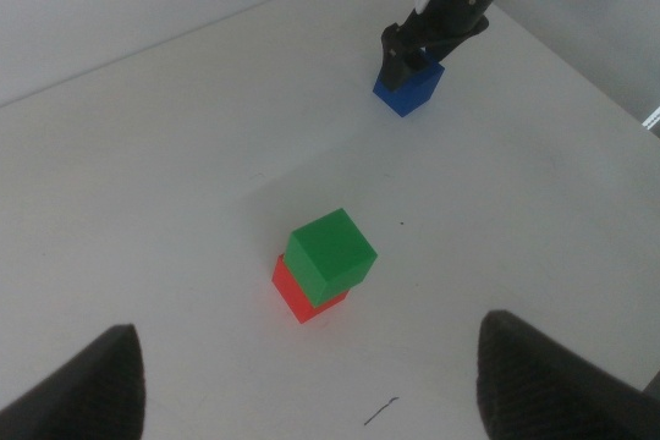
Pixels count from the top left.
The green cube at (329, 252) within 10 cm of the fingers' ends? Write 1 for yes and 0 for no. 0
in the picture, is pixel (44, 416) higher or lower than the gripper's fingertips lower
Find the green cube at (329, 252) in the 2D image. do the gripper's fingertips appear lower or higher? lower
